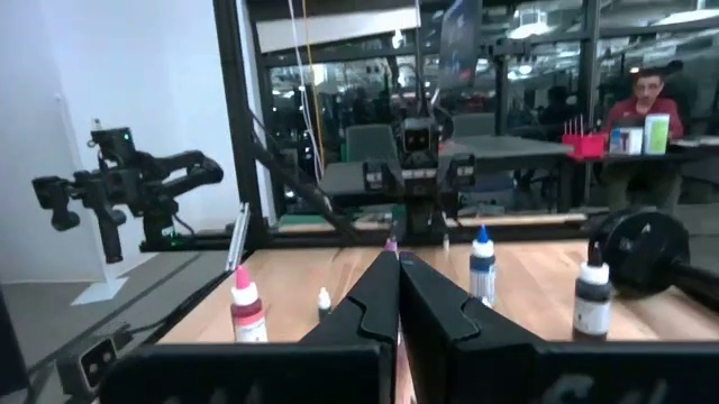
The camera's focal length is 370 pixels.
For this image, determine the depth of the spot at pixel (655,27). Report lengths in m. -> 3.31 m
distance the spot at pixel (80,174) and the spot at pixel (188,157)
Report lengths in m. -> 0.32 m
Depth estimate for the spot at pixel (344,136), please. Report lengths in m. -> 3.44 m
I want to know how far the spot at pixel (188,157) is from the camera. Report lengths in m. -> 0.97 m
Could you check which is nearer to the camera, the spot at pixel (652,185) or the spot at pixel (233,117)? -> the spot at pixel (233,117)
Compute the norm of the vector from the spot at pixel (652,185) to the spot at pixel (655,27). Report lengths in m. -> 1.93 m
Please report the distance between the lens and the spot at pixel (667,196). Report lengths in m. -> 2.37 m
